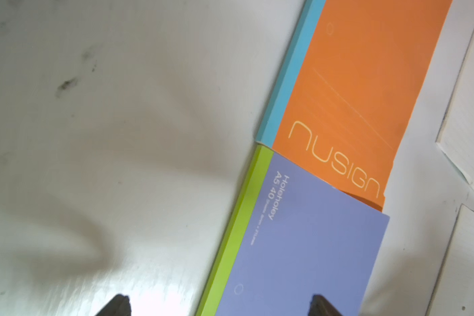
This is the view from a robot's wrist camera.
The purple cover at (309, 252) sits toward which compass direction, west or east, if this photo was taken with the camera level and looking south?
west
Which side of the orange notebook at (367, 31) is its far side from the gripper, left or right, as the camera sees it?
right
